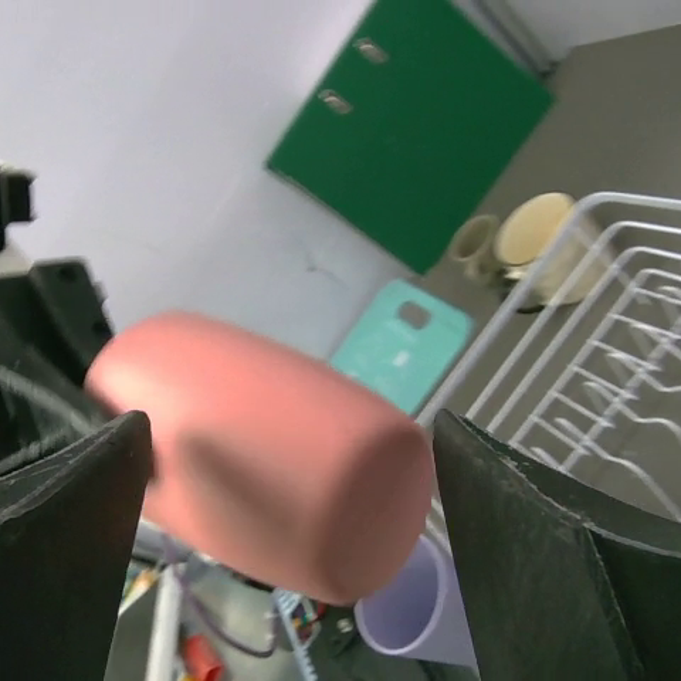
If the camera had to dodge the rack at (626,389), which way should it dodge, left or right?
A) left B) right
A
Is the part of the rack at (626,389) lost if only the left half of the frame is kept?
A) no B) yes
B
